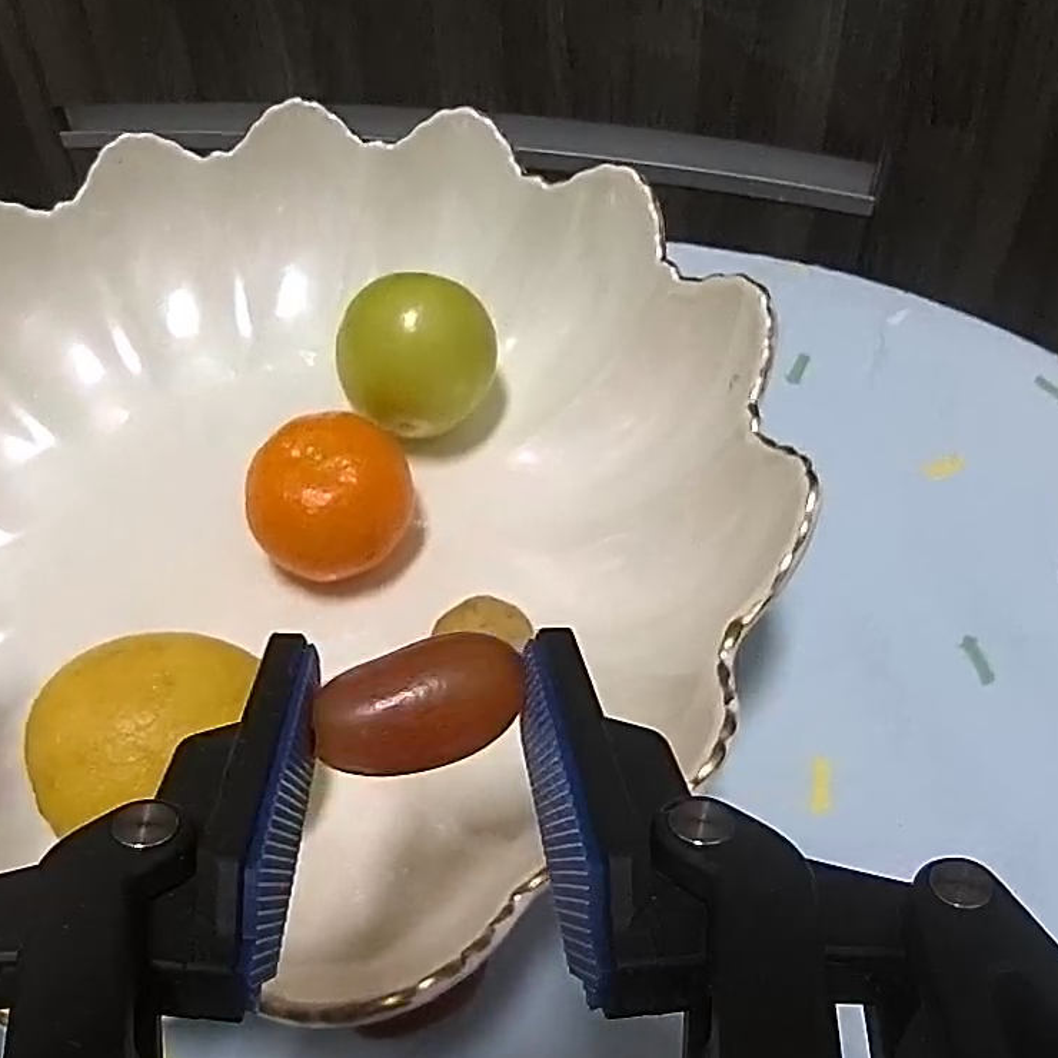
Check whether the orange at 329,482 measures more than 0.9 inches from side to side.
Yes
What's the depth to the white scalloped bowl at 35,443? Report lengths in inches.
11.1 inches
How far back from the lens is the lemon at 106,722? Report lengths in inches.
6.3 inches
